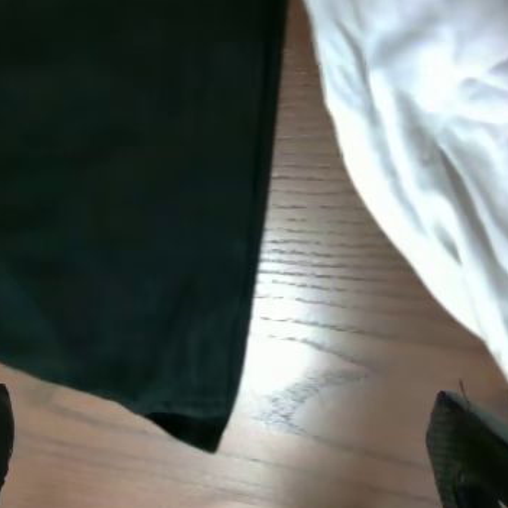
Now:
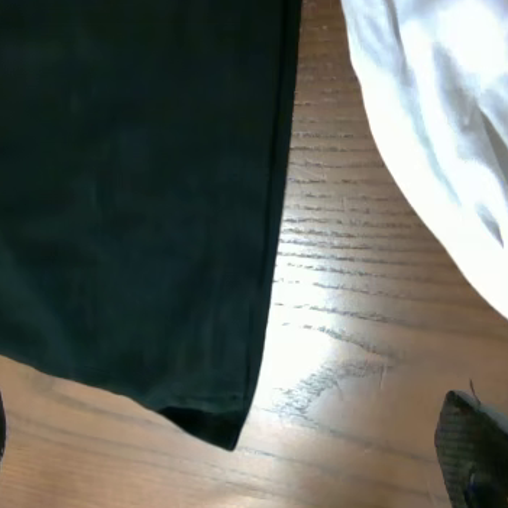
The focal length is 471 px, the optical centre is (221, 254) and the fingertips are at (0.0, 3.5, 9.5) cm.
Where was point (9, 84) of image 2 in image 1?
[9, 112]
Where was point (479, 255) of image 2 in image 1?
[443, 273]
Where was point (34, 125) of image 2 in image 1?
[31, 149]
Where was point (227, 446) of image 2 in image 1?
[213, 450]
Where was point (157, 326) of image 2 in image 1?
[146, 336]
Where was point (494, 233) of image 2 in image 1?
[452, 253]
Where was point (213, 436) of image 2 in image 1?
[197, 440]
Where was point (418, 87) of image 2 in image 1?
[385, 126]
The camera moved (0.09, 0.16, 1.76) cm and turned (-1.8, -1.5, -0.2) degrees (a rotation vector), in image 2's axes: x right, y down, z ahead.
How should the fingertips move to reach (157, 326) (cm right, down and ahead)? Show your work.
Same point in image 1: (146, 336)
Lens distortion: small
Corrected for the turn = (146, 336) rotated by (1.8, 1.5, 0.2) degrees = (159, 320)
Shift in y = 320 - 326 = -6 px, too small to triangulate
Depth by eye ≈ 21.9 cm
Right of the camera = (x - centre x) × depth / focal length = (157 - 221) × 21.9 / 471 = -3.0 cm
Down from the camera = (y - centre y) × depth / focal length = (326 - 254) × 21.9 / 471 = 3.3 cm
Offset = (right, down, depth) - fingertips = (-3.0, 3.3, 21.9) - (0.0, 3.5, 9.5) = (-3.0, -0.2, 12.4) cm
Would closing now pinch that exact spot? no
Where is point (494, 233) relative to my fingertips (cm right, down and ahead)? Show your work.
Same point in image 1: (452, 253)
Lens distortion: small
Corrected for the turn = (452, 253) rotated by (1.8, 1.5, 0.2) degrees = (468, 239)
Shift in x = 468 - 494 = -26 px
Pixels from centre = 468 - 221 = 247 px
Depth = (focal length × move right - pixels from centre × move ahead) / shift = (471 × 0.09 - 247 × 1.76) / (-26) = (42.39 - 434.72) / (-26) = -392.33 / (-26) = 15.1 cm
Right of the camera = (x - centre x) × depth / focal length = (494 - 221) × 15.1 / 471 = 8.8 cm
Down from the camera = (y - centre y) × depth / focal length = (233 - 254) × 15.1 / 471 = -0.7 cm
Offset = (right, down, depth) - fingertips = (8.8, -0.7, 15.1) - (0.0, 3.5, 9.5) = (8.8, -4.2, 5.6) cm
Would closing now pinch that exact spot? no
